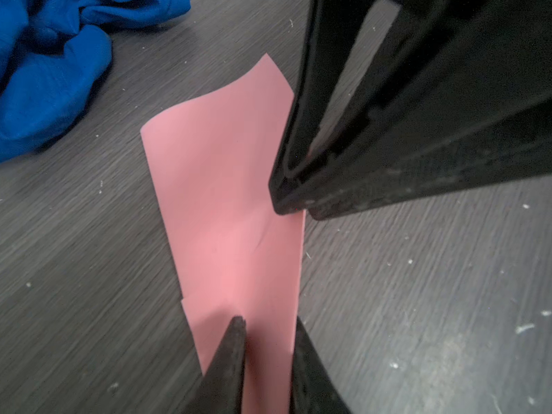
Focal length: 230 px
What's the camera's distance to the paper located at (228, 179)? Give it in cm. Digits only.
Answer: 14.0
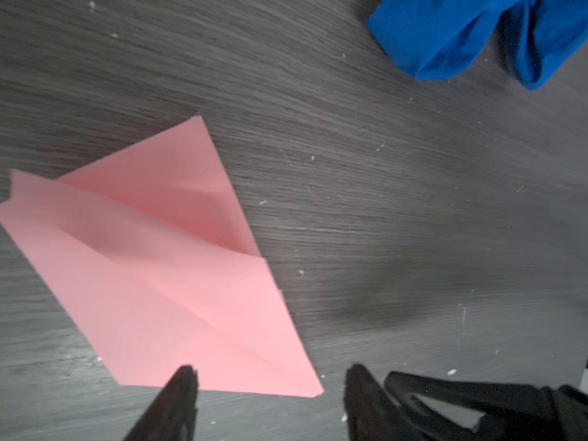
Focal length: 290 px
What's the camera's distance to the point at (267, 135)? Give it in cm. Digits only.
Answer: 16.8
